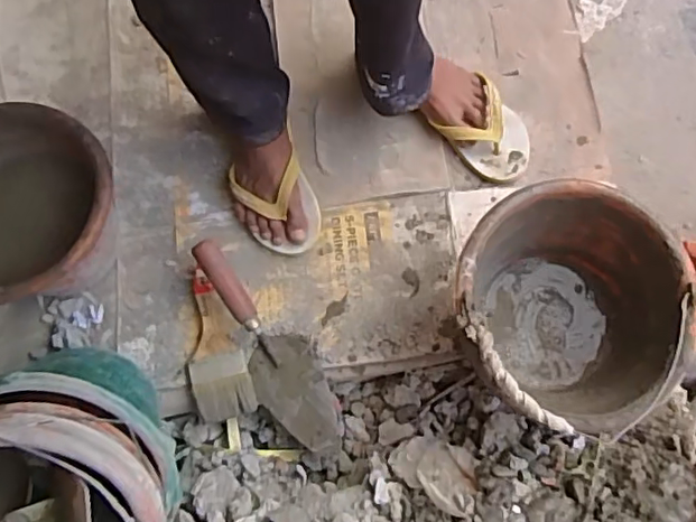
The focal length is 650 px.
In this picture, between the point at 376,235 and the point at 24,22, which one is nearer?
the point at 376,235

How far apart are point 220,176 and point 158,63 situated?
0.664 feet

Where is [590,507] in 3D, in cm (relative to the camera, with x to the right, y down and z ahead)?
(26.2, 26.7, 69.8)

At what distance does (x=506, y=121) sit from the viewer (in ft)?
2.890

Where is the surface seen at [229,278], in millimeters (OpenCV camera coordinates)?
(-147, 21, 815)

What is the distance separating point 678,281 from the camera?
0.658 m

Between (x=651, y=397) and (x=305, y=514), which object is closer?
(x=651, y=397)

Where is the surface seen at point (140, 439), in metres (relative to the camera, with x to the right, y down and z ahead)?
(-0.204, 0.176, 0.653)

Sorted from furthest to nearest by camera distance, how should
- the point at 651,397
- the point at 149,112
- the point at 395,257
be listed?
the point at 149,112 → the point at 395,257 → the point at 651,397

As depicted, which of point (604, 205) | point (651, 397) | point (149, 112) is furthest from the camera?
point (149, 112)

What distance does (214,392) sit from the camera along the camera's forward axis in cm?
82.4

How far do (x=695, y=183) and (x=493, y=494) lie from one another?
63.3 cm

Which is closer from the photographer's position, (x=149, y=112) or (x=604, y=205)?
(x=604, y=205)

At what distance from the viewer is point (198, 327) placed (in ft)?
2.840

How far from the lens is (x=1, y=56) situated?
100.0 cm

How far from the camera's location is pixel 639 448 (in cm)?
74.3

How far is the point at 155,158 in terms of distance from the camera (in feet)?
3.094

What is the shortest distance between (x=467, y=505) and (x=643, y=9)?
2.930 ft

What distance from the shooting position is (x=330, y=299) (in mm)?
865

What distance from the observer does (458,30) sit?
37.72 inches

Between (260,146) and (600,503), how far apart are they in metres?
0.579

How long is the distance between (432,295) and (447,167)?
0.182 m

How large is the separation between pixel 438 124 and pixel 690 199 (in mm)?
448
